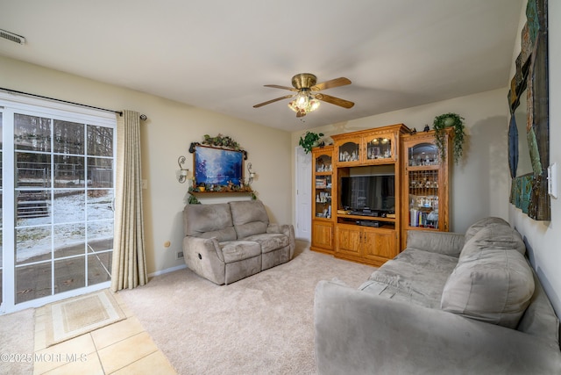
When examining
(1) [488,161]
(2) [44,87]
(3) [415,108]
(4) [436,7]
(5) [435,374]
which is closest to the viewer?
(5) [435,374]

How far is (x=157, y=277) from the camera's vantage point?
10.9 ft

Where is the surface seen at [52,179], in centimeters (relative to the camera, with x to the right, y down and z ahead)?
(-258, -9, 269)

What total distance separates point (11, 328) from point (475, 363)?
11.5ft

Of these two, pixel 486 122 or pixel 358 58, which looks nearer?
pixel 358 58

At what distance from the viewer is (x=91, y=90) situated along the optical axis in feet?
9.53

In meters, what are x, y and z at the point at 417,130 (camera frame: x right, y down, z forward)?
(2.22, -0.92, 3.86)

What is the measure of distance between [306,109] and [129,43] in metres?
1.76

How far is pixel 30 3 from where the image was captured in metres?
1.71

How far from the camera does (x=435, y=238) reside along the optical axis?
9.49 ft

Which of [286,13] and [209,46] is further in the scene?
[209,46]

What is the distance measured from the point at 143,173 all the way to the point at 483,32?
4.03 meters

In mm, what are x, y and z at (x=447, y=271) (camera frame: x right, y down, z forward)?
(1572, 792, 2242)

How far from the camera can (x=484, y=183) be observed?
3314 mm

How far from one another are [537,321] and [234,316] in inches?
84.8

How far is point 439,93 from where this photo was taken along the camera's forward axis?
3314mm

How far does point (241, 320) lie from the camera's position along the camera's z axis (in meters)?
2.28

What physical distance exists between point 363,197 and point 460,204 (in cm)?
136

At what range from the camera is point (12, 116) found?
2.44 metres

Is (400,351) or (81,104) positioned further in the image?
(81,104)

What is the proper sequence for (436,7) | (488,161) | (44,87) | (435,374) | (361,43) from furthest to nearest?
(488,161), (44,87), (361,43), (436,7), (435,374)

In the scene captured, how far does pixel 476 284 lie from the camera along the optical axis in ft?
3.49

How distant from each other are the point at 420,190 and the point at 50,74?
496 centimetres
